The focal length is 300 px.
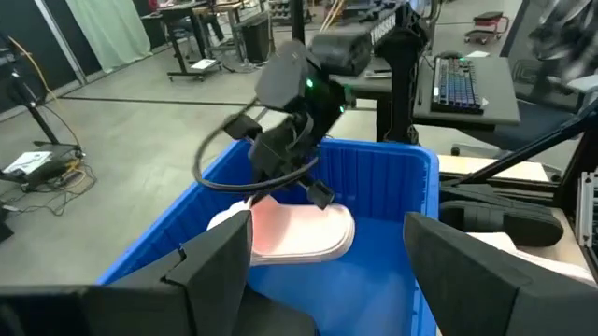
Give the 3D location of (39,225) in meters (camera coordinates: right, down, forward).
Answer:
(-1.860, 0.388, 2.125)

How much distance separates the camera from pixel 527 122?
1.58m

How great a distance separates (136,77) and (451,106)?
483.9 centimetres

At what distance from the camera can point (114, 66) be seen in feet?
16.05

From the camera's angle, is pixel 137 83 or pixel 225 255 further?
pixel 137 83

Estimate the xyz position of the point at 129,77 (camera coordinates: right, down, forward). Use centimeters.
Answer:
(-264.0, -142.5, 460.1)

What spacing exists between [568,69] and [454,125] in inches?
42.81

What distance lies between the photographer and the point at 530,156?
643 millimetres

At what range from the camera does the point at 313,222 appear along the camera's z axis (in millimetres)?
404

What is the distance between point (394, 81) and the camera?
61.8 cm

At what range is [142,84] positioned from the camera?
4.30 metres

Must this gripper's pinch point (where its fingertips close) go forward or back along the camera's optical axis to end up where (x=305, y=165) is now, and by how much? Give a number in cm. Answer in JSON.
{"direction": "forward", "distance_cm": 26.5}

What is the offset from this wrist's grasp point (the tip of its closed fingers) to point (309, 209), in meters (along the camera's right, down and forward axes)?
(0.001, 0.035, 0.315)

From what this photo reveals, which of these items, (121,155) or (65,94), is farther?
(65,94)

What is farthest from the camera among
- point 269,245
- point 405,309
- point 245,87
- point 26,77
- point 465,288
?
point 245,87

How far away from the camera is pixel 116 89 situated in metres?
4.25

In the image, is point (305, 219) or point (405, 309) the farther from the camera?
point (405, 309)

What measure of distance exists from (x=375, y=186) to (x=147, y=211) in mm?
1932

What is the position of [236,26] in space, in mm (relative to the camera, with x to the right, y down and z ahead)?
(-875, -1948, 4065)

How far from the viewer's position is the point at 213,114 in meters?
3.25

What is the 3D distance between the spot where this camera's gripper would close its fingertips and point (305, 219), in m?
0.30

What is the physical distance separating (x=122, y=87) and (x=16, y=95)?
78.78 inches

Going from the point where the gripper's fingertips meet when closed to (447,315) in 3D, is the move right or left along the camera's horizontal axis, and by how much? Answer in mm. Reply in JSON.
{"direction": "right", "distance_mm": 29}

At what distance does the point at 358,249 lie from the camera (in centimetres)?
65.2

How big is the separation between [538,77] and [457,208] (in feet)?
5.05

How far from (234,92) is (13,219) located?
2334mm

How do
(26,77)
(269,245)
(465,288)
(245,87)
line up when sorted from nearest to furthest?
(465,288)
(269,245)
(26,77)
(245,87)
